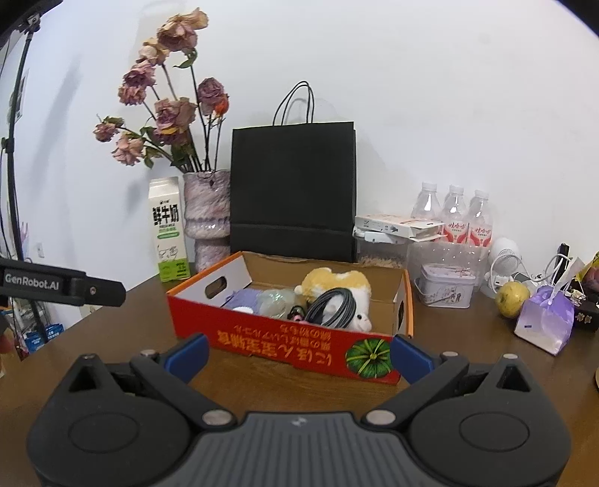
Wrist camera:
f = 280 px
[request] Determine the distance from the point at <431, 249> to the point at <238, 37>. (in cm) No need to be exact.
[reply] 70
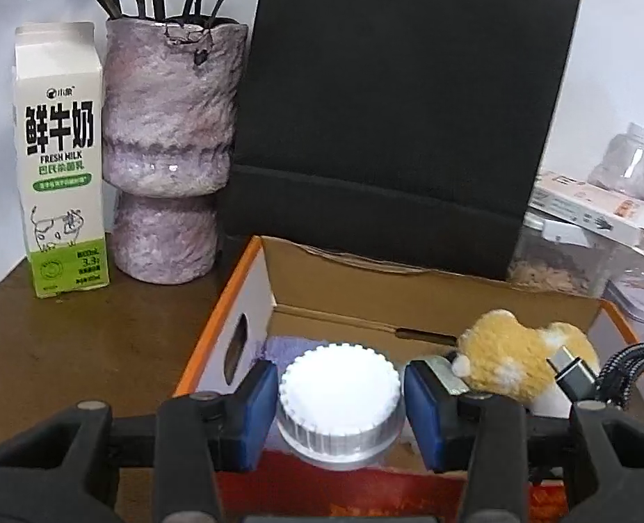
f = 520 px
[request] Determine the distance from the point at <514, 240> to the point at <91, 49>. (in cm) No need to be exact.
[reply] 39
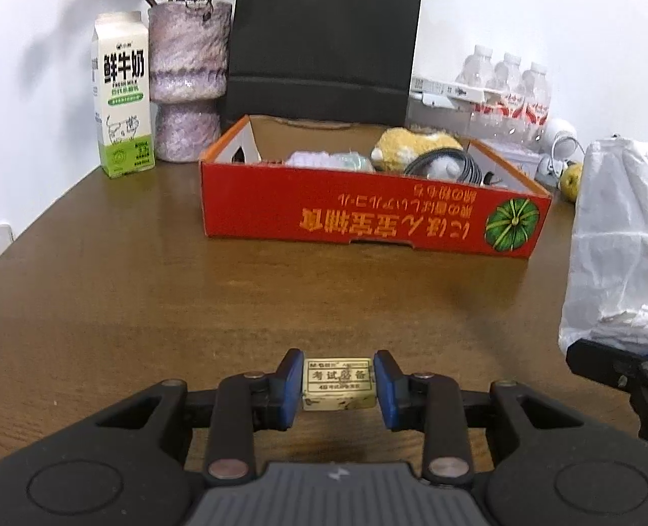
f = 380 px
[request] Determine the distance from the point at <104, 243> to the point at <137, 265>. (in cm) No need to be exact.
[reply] 6
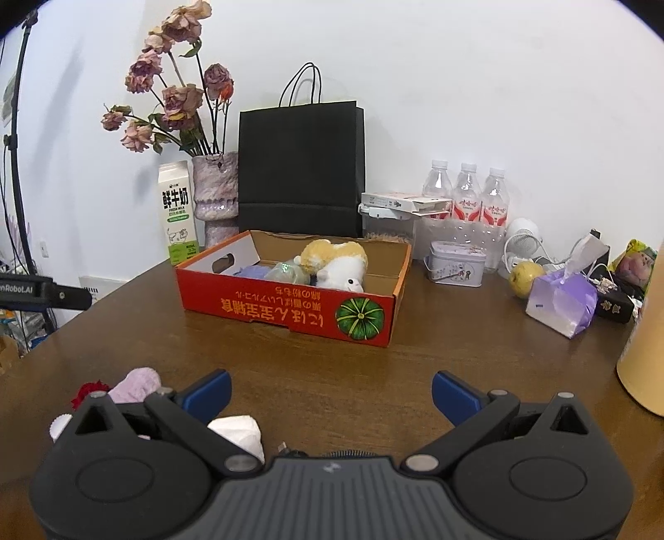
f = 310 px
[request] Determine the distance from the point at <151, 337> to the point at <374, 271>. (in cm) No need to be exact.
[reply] 40
